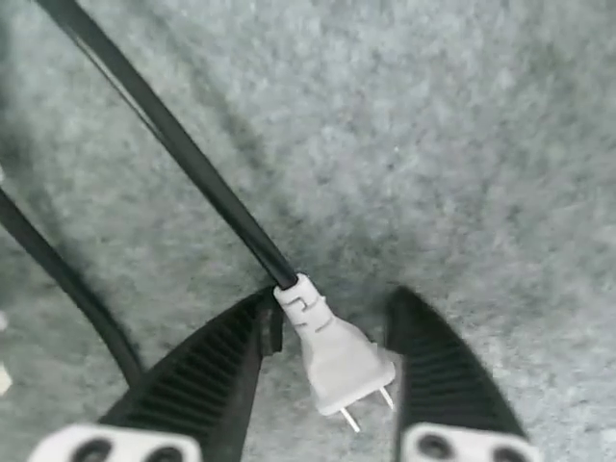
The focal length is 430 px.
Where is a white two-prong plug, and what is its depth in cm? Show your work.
Location: (347, 368)
Edge pixels: (289, 288), (362, 397)
Size in the image = √((362 - 289)² + (397 - 288)²) = 131 px
Actual size ≈ 3.4 cm
Distance = focal length × actual size / size in the image = 430 × 3.4 / 131 = 11.2 cm
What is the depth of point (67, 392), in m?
0.124
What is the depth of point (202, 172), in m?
0.097
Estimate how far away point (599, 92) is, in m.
0.110
